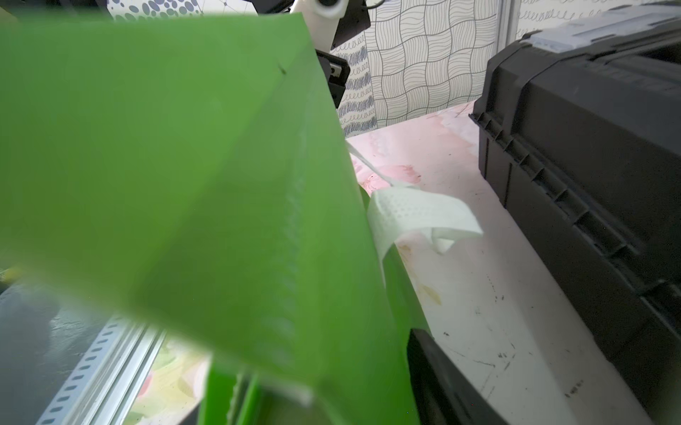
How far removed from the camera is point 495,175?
1.129 ft

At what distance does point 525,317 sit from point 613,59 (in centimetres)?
22.4

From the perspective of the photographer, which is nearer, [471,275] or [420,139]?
[471,275]

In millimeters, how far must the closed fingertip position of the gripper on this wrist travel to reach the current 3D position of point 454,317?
212

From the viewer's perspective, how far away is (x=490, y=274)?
0.28 meters

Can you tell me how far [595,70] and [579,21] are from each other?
0.15 m

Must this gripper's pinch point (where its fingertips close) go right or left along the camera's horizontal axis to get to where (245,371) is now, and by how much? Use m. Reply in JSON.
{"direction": "left", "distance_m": 0.016}

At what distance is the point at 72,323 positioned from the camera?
408 millimetres

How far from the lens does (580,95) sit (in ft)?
0.62

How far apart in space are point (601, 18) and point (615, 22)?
0.03m

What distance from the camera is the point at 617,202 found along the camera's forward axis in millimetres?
164

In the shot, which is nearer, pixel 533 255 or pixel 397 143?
pixel 533 255

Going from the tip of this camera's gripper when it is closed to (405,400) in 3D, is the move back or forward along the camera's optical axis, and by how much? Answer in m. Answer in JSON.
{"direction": "back", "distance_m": 0.022}

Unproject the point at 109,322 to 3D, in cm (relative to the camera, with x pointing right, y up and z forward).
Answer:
(-37.0, -17.3, 38.5)

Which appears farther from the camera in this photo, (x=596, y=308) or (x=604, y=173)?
(x=596, y=308)

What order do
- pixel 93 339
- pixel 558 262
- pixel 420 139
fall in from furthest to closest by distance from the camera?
pixel 420 139
pixel 93 339
pixel 558 262

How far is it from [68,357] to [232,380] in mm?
495

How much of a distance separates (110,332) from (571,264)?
0.60 metres

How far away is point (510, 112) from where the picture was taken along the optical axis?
0.884ft

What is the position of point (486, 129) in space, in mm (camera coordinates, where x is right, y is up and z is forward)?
(199, 97, 317)

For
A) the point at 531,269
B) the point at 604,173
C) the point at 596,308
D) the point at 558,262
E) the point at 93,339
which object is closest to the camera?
the point at 604,173

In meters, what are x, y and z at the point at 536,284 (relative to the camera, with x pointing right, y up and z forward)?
(0.215, -0.078, 0.257)

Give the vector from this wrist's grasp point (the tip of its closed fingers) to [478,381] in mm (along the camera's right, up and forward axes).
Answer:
(126, -95, 117)

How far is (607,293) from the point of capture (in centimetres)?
17.7

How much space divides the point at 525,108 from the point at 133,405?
54.2cm

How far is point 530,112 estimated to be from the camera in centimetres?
24.6

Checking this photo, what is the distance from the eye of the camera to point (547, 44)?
0.26m
